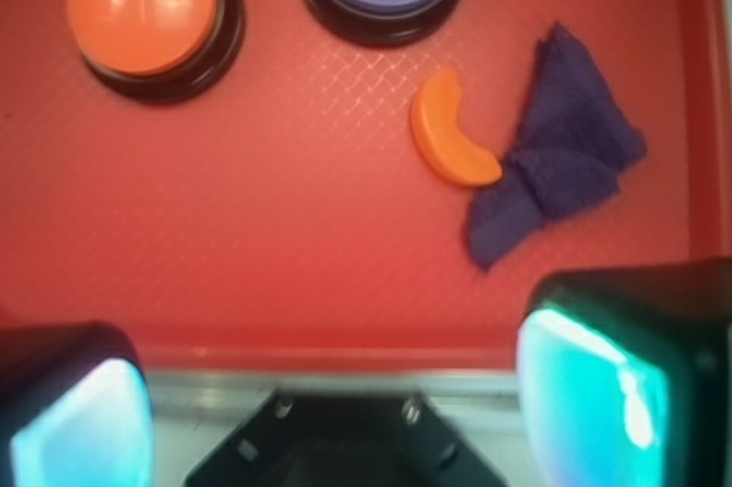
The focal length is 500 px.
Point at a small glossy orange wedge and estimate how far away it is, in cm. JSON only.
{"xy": [451, 131], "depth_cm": 23.9}
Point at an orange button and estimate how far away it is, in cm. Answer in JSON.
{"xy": [148, 6], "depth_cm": 22.3}
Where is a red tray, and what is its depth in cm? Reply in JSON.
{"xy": [288, 259], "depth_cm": 25.0}
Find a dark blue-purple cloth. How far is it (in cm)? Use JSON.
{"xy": [554, 152], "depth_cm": 23.2}
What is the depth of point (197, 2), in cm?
22.5
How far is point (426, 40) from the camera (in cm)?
25.7
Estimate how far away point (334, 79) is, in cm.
25.5
